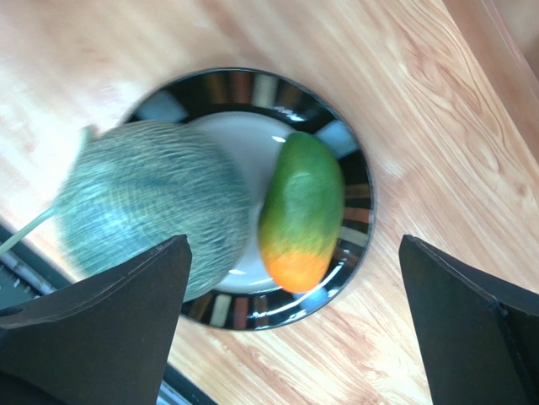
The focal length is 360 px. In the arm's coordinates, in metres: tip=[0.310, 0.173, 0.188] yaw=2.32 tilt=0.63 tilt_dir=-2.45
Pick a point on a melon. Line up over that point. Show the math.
Melon: at (152, 207)
Spot straight below the gripper: (289, 189)
Offset right in the image ≈ -0.073 m
Offset up in the image ≈ 0.004 m
Image right, in the arm's axes = (cos(yaw), sin(yaw)) = (cos(2.32), sin(2.32)) = (-0.681, 0.732)
Image up, in the arm's axes = (-sin(yaw), cos(yaw)) = (-0.732, -0.681)
Move = offset right × image right + offset up × image up = -0.073 × (-0.681, 0.732) + 0.004 × (-0.732, -0.681) = (0.047, -0.056) m
New position = tip + move = (0.310, 0.173) + (0.047, -0.056) = (0.357, 0.117) m
Distance to move = √(0.047² + (-0.056)²) = 0.073 m
Lined up before the move (within 0.02 m)? 0.073 ≥ 0.02, so no
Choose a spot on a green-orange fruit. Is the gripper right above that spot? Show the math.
Green-orange fruit: at (304, 212)
Spot straight below the gripper: (289, 189)
Offset right in the image ≈ 0.010 m
Offset up in the image ≈ -0.015 m
Image right, in the arm's axes = (cos(yaw), sin(yaw)) = (cos(2.32), sin(2.32)) = (-0.681, 0.732)
Image up, in the arm's axes = (-sin(yaw), cos(yaw)) = (-0.732, -0.681)
Move = offset right × image right + offset up × image up = 0.010 × (-0.681, 0.732) + (-0.015) × (-0.732, -0.681) = (0.004, 0.018) m
New position = tip + move = (0.310, 0.173) + (0.004, 0.018) = (0.314, 0.191) m
Distance to move = √(0.004² + 0.018²) = 0.018 m
Lined up (within 0.02 m)? 0.018 < 0.02, so yes
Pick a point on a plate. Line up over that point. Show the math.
Plate: at (355, 169)
Spot straight below the gripper: (289, 189)
Offset right in the image ≈ 0.054 m
Offset up in the image ≈ 0.006 m
Image right, in the arm's axes = (cos(yaw), sin(yaw)) = (cos(2.32), sin(2.32)) = (-0.681, 0.732)
Image up, in the arm's axes = (-sin(yaw), cos(yaw)) = (-0.732, -0.681)
Move = offset right × image right + offset up × image up = 0.054 × (-0.681, 0.732) + 0.006 × (-0.732, -0.681) = (-0.041, 0.035) m
New position = tip + move = (0.310, 0.173) + (-0.041, 0.035) = (0.269, 0.208) m
Distance to move = √((-0.041)² + 0.035²) = 0.054 m
Lined up before the move (within 0.02 m)? 0.054 ≥ 0.02, so no
